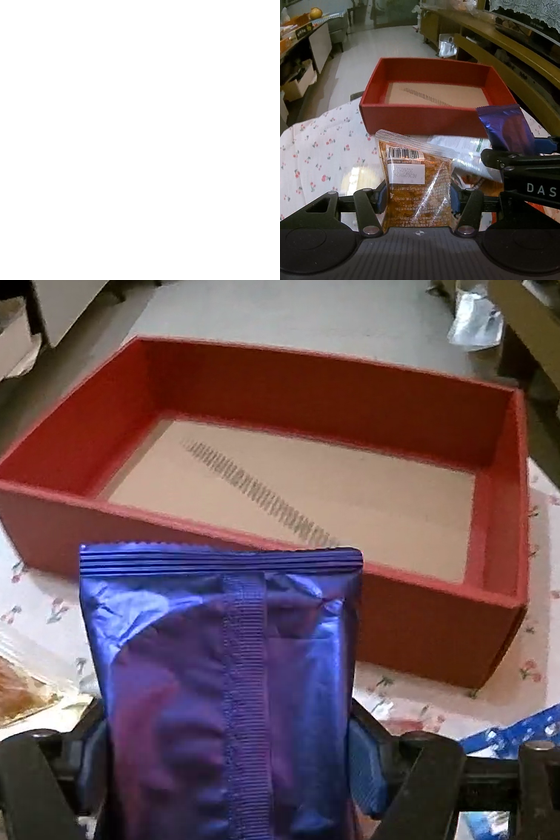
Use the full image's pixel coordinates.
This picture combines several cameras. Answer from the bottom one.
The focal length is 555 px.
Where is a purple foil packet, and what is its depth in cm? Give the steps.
Position in the image: (226, 709)
Edge pixels: (103, 702), (349, 708)
Span in pixels = √((349 - 103)² + (708 - 702)²) = 246 px
Real span ≈ 5.5 cm
Distance = focal length × real span / span in pixels = 555 × 5.5 / 246 = 12.4 cm
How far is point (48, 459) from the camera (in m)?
0.327
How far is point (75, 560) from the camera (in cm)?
30.5
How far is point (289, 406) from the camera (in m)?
0.382
